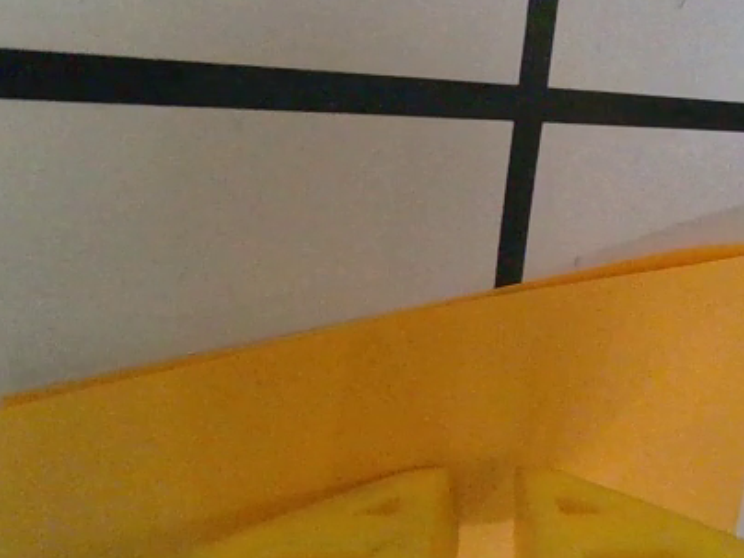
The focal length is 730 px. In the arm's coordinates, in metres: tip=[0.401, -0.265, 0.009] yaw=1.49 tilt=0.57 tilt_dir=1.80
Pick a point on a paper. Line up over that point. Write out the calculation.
Paper: at (612, 376)
Where the gripper would land: (475, 499)
Error right in the picture: about 0.020 m
Error up in the picture: about 0.013 m
Picture right, in the arm's axes = (cos(yaw), sin(yaw)) = (cos(1.49), sin(1.49)) = (0.081, 0.997)
Picture up, in the arm's axes = (-sin(yaw), cos(yaw)) = (-0.997, 0.081)
Move = error right * picture right + error up * picture up = 0.020 * (0.081, 0.997) + 0.013 * (-0.997, 0.081) = (-0.011, 0.021) m
New position = tip + move = (0.401, -0.265) + (-0.011, 0.021) = (0.390, -0.244) m
Distance to move = sqrt((-0.011)^2 + 0.021^2) = 0.024 m
Lined up before moving (within 0.02 m)? 0.024 >= 0.02, so no
